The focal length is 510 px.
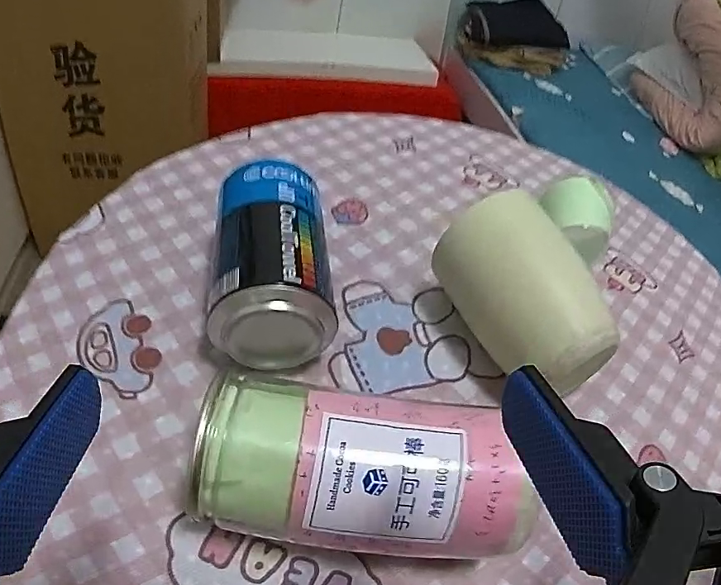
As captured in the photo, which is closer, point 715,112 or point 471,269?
point 471,269

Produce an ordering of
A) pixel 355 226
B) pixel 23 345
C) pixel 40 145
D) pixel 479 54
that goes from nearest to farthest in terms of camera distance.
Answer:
pixel 23 345
pixel 355 226
pixel 40 145
pixel 479 54

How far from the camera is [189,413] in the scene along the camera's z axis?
0.803ft

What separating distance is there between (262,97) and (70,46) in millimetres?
582

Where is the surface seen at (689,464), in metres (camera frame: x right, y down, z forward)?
(0.207, 0.113, 0.256)

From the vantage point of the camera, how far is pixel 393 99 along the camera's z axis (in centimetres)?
135.3

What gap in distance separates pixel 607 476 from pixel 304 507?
123mm

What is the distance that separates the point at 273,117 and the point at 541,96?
0.765m

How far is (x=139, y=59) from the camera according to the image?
836 mm

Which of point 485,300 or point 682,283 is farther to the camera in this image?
point 682,283

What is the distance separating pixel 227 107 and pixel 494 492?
4.271ft

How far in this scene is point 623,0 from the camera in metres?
1.512

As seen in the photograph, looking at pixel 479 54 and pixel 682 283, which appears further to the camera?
pixel 479 54

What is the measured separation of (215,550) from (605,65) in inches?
75.08

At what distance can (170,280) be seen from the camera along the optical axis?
304mm

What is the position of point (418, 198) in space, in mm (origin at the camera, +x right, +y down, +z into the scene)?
(47, -74, 399)

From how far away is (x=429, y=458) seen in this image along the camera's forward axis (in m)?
0.178

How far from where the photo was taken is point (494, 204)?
0.274 meters

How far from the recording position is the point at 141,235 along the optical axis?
1.069ft

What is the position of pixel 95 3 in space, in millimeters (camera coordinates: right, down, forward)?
(-481, -524, 728)

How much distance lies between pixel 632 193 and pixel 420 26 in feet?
3.164

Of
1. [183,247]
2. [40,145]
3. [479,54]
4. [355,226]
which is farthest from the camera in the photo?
[479,54]

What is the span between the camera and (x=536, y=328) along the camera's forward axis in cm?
24.5
